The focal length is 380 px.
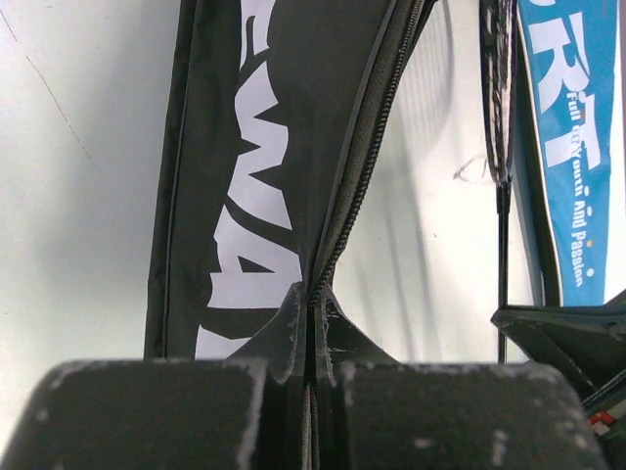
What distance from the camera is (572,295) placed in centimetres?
44.1

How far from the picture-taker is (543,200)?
0.412m

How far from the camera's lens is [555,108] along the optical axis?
1.282ft

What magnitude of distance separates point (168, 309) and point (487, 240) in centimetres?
33.1

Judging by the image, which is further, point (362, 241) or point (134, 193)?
point (362, 241)

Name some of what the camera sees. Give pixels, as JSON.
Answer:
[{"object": "racket", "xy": [501, 117]}]

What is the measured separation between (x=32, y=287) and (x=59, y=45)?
0.139m

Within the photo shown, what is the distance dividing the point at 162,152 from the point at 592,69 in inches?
18.28

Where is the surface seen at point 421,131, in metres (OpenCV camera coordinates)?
(0.095, -0.097, 0.346)

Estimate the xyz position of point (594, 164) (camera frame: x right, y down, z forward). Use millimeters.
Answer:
(322, -86, 435)

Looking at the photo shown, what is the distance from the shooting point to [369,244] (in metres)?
0.332

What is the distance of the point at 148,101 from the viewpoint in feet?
0.772

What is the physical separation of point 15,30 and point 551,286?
20.69 inches

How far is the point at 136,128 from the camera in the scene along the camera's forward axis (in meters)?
0.234

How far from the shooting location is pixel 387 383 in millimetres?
32

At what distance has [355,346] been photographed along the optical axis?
0.286 feet

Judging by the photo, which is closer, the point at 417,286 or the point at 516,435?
the point at 516,435

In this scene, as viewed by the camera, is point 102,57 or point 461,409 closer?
point 461,409
